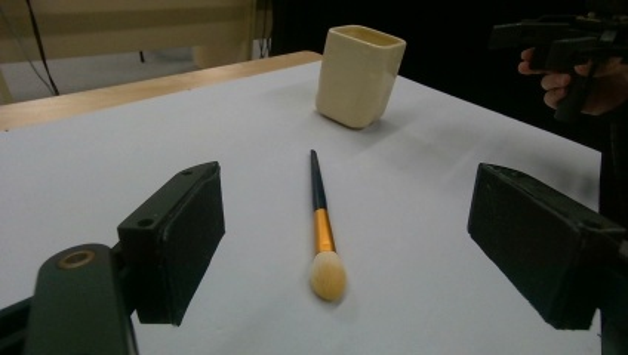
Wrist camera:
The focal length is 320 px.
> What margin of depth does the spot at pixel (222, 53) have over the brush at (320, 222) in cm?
roughly 171.2 cm
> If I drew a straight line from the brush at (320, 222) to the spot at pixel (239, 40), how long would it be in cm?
roughly 185.4 cm
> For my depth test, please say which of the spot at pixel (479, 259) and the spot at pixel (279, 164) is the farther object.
the spot at pixel (279, 164)
